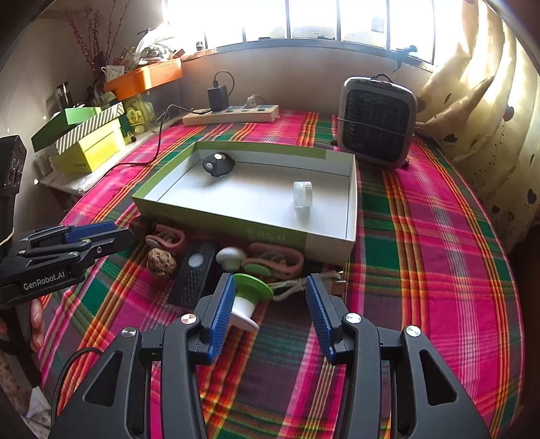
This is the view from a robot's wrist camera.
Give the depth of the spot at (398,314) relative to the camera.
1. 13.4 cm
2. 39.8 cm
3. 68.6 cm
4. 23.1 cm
1
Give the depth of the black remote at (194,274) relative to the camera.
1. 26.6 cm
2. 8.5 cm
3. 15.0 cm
3
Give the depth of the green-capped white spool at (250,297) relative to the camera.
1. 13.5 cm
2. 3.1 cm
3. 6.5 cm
1
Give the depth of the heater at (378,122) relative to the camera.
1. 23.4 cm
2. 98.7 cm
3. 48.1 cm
1
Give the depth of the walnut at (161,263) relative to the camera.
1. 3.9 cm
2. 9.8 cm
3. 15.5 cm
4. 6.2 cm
3
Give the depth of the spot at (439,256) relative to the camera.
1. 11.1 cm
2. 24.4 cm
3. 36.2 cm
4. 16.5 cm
4
